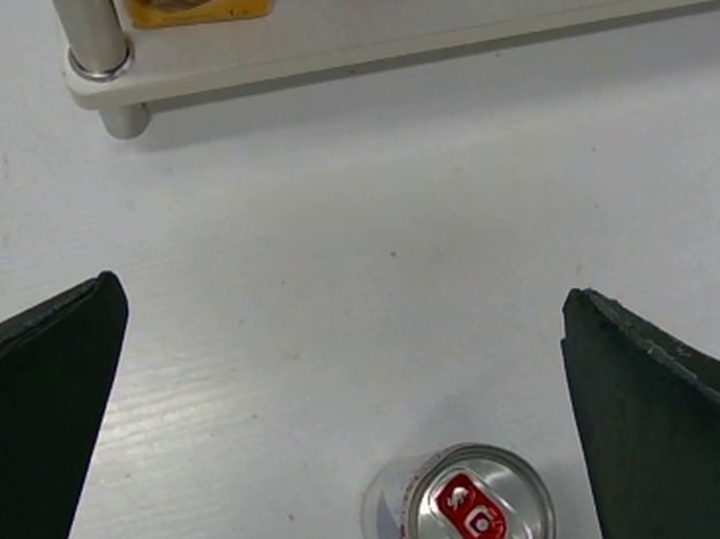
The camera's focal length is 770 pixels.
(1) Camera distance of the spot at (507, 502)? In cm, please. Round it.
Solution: 26 centimetres.
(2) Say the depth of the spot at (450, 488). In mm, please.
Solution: Close to 260 millimetres.
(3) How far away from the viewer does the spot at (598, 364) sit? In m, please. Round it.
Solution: Its depth is about 0.13 metres.
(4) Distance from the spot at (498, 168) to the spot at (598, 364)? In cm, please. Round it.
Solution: I get 32 centimetres.
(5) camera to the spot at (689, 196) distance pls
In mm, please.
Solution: It's 449 millimetres away.
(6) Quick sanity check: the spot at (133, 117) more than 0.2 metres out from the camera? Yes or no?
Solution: yes
